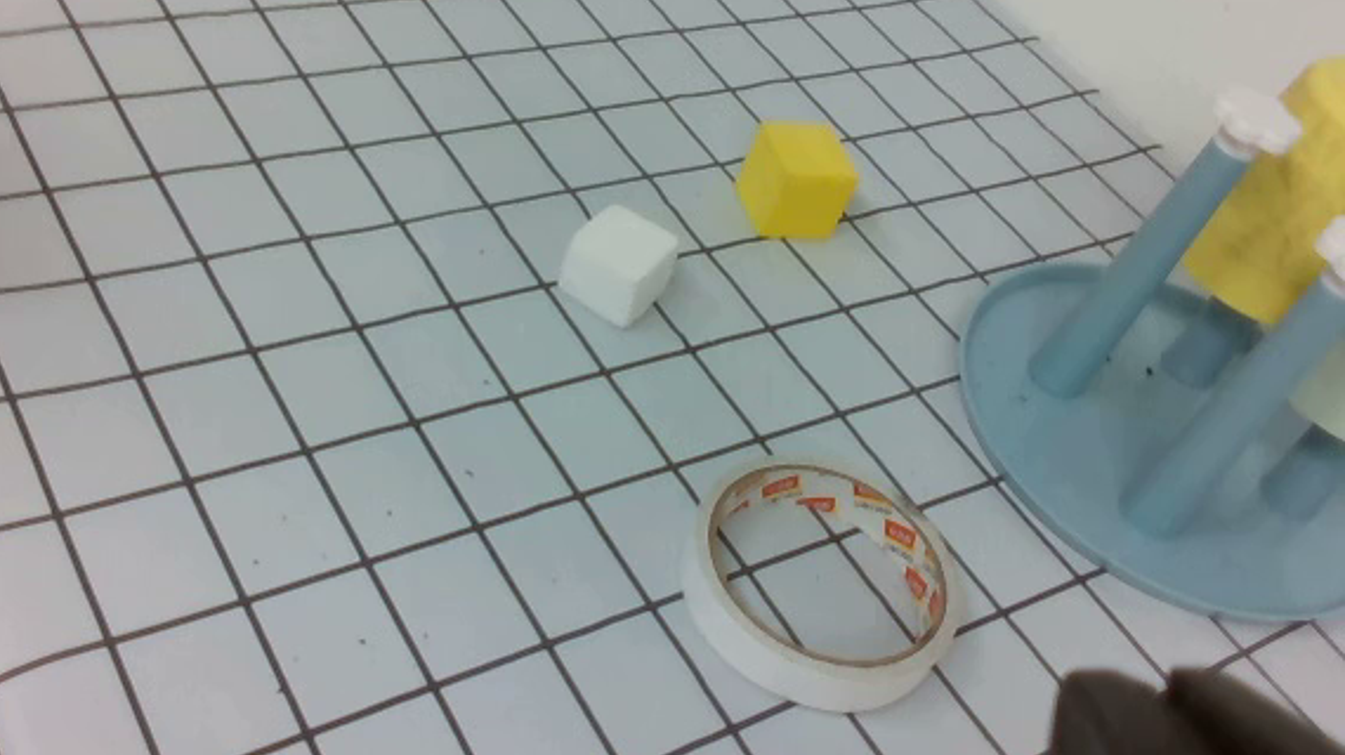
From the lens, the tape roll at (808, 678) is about 43.1 centimetres away.
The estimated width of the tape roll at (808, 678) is 8.6 centimetres.
